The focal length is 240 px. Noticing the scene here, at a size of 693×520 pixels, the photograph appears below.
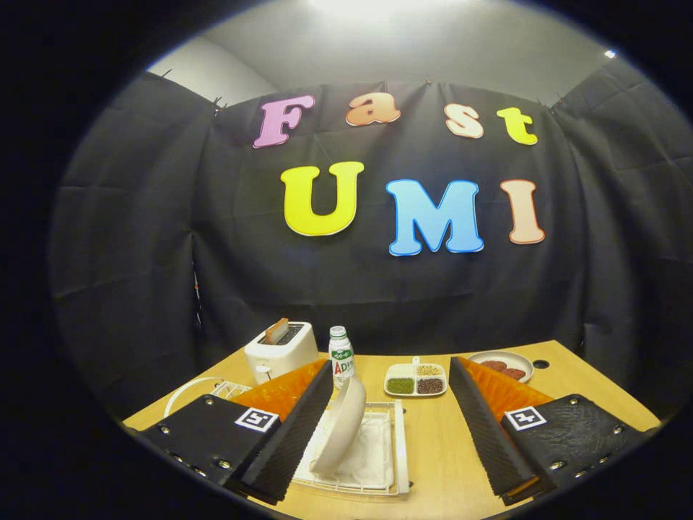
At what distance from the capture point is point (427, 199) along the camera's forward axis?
0.788 meters

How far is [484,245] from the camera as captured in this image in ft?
2.453

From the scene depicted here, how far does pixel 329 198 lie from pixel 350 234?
0.566 ft

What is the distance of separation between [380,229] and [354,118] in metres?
0.580

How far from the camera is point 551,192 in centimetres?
68.5

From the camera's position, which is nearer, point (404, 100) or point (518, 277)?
point (518, 277)

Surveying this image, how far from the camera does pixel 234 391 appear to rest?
0.436m

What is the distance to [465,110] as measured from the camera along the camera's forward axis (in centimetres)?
77.8

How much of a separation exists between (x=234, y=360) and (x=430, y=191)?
949 millimetres

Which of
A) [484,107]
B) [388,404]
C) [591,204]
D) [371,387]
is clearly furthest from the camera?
[484,107]

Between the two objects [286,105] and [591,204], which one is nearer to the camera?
[591,204]

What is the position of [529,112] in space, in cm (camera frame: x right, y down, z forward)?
(87.6, -92.9, 70.5)

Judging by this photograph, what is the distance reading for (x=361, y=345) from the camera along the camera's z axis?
80.2 centimetres

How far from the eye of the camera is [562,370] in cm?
34.1

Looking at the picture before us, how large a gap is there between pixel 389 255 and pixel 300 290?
34.7cm

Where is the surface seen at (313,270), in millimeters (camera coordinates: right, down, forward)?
(-118, 41, 834)

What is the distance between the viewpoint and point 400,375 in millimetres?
511

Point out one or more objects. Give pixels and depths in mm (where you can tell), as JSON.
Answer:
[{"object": "bottle", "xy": [341, 357], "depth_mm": 459}, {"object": "plate", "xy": [343, 426]}, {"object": "toaster", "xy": [281, 349], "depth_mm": 430}, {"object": "rack", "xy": [390, 463]}, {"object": "desk", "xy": [432, 433], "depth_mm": 293}, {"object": "divided tray", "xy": [416, 380], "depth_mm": 475}]
